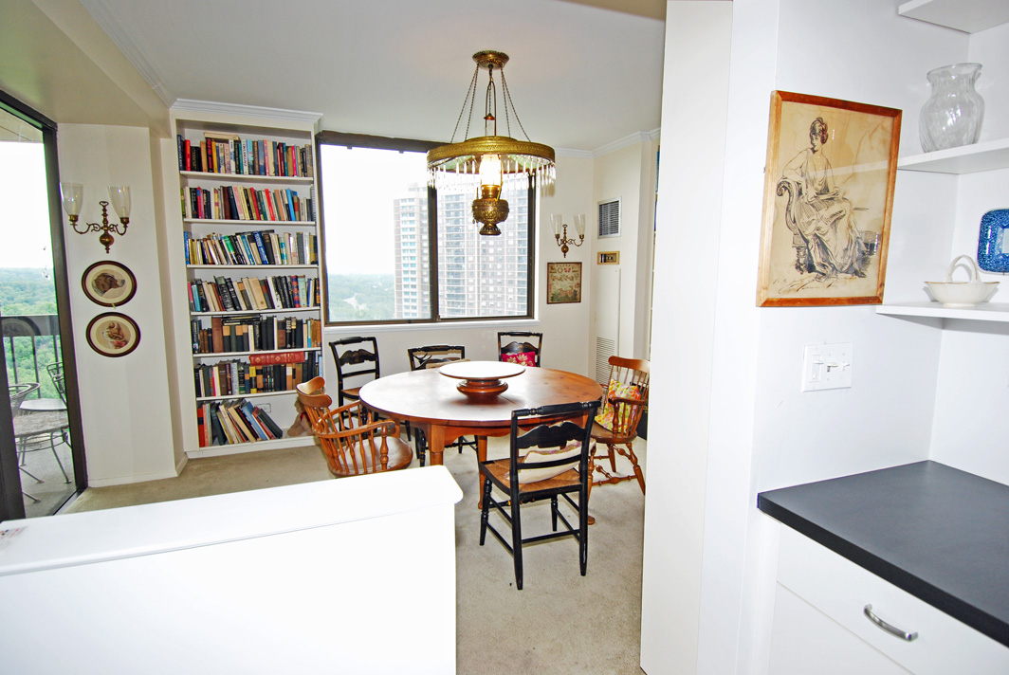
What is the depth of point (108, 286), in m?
3.036
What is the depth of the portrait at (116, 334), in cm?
308.5
